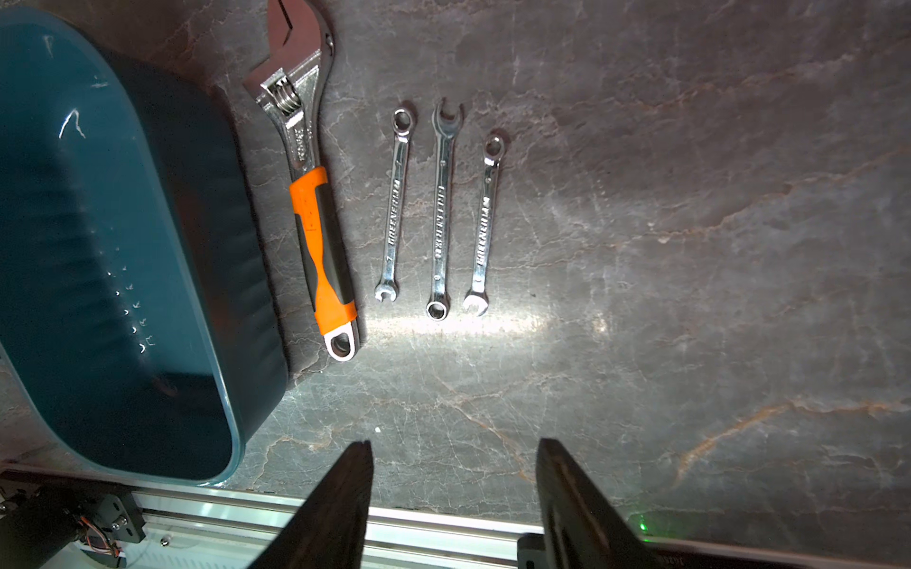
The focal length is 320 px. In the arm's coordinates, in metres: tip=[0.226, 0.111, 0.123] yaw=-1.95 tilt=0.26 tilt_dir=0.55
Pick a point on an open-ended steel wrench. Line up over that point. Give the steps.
Open-ended steel wrench: pixel (476, 303)
Where the gripper would land: (490, 307)
Offset right in the image ≈ -0.010 m
Offset up in the image ≈ 0.003 m
Image right, in the arm's axes = (cos(yaw), sin(yaw)) = (cos(-1.95), sin(-1.95)) = (-0.370, -0.929)
Image up, in the arm's axes = (-sin(yaw), cos(yaw)) = (0.929, -0.370)
Move = offset right · image right + offset up · image up = -0.010 · (-0.370, -0.929) + 0.003 · (0.929, -0.370) = (0.006, 0.008) m
Goal = tip + move = (0.226, 0.111) + (0.006, 0.008) = (0.232, 0.119) m
Distance to move = √(0.006² + 0.008²) = 0.010 m
Lined up before moving (within 0.02 m)? 0.010 < 0.02, so yes
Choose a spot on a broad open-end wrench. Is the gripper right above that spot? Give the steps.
Broad open-end wrench: pixel (447, 125)
Where the gripper would land: (490, 307)
Offset right in the image ≈ -0.028 m
Offset up in the image ≈ 0.099 m
Image right, in the arm's axes = (cos(yaw), sin(yaw)) = (cos(-1.95), sin(-1.95)) = (-0.370, -0.929)
Image up, in the arm's axes = (-sin(yaw), cos(yaw)) = (0.929, -0.370)
Move = offset right · image right + offset up · image up = -0.028 · (-0.370, -0.929) + 0.099 · (0.929, -0.370) = (0.102, -0.011) m
Goal = tip + move = (0.226, 0.111) + (0.102, -0.011) = (0.328, 0.100) m
Distance to move = √(0.102² + (-0.011)²) = 0.103 m
Lined up (within 0.02 m)? 0.103 ≥ 0.02, so no
